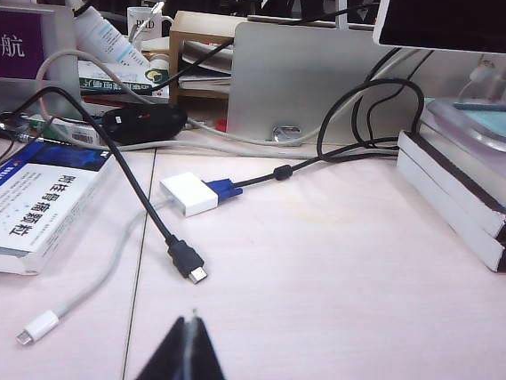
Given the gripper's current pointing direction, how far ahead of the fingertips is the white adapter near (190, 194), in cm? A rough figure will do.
29

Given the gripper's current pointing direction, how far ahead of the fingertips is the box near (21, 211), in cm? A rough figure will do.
23

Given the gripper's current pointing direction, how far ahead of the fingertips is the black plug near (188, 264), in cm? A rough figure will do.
19

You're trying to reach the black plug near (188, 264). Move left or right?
left

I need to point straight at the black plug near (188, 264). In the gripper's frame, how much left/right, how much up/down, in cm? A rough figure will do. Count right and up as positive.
-3, -15

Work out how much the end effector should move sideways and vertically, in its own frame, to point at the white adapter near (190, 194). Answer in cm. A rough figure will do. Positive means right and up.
-3, -15

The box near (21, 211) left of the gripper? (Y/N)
Y

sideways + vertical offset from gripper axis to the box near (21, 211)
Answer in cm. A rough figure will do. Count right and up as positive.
-17, -13

